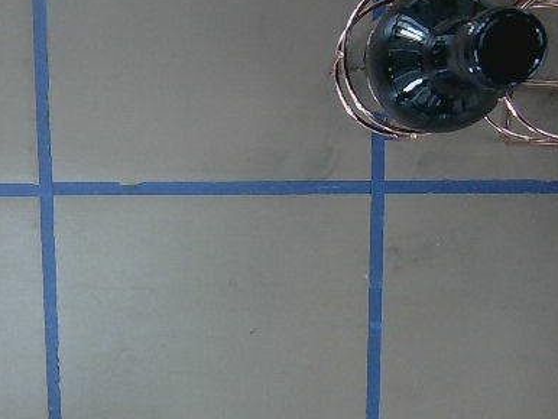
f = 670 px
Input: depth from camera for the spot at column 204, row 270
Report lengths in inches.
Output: 19.5 inches
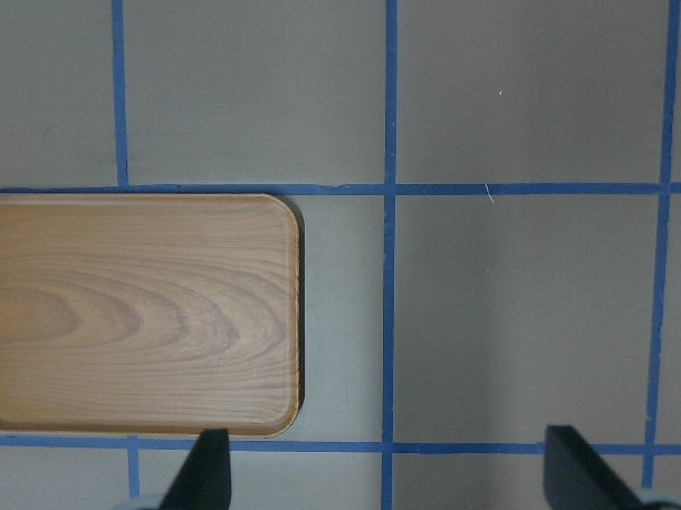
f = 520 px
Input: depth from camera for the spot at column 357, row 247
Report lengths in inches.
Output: 18.4 inches
